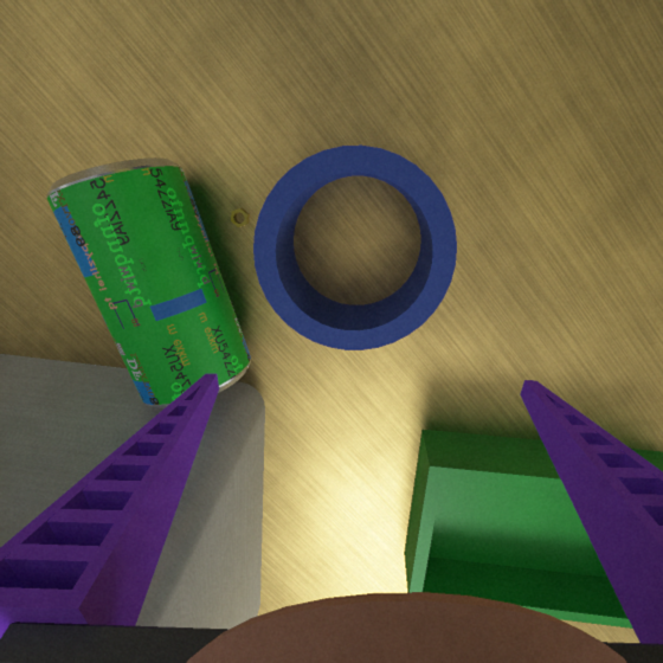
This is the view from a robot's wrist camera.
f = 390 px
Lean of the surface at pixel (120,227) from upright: 70 degrees
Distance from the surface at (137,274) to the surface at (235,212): 3 inches
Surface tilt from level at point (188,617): 90 degrees
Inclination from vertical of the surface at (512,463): 0 degrees
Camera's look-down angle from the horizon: 69 degrees
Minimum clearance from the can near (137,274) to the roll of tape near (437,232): 1 inch
